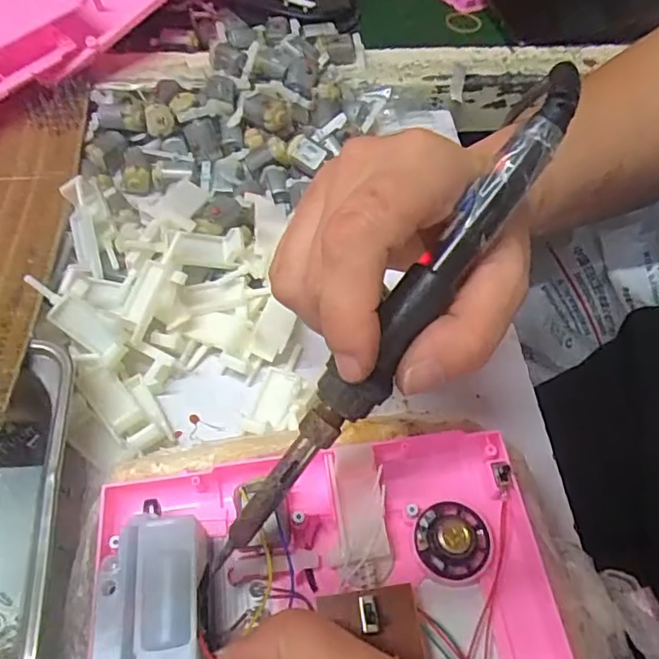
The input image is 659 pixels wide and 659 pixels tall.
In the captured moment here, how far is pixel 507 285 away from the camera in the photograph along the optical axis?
18.6 cm

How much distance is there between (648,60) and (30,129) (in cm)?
36.9

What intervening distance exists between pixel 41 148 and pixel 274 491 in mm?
284

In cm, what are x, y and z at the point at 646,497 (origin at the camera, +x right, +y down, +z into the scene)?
(27.7, 14.7, 49.4)

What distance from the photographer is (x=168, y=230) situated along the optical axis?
29.8cm

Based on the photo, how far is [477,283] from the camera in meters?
0.186

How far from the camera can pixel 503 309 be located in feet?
0.599

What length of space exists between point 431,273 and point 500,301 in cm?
2.4

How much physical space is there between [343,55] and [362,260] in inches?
12.69

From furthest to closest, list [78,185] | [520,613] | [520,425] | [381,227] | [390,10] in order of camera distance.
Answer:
[390,10], [78,185], [520,425], [520,613], [381,227]

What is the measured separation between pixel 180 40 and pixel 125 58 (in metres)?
0.043

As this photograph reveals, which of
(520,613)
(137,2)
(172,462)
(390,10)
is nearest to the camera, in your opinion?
(520,613)

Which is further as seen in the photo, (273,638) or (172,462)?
(172,462)

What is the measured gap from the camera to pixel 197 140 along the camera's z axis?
0.365m

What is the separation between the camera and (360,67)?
42.2 cm

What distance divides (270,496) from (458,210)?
111 millimetres

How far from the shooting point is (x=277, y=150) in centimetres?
35.8

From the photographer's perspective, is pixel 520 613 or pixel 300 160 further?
pixel 300 160

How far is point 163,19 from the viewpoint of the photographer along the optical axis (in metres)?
0.444

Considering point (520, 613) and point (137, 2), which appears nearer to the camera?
point (520, 613)

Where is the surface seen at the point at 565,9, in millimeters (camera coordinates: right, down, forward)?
(211, -286, 506)

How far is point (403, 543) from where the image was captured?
22.5 centimetres

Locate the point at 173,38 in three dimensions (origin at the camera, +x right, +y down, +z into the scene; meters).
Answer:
(-0.118, -0.219, 0.427)
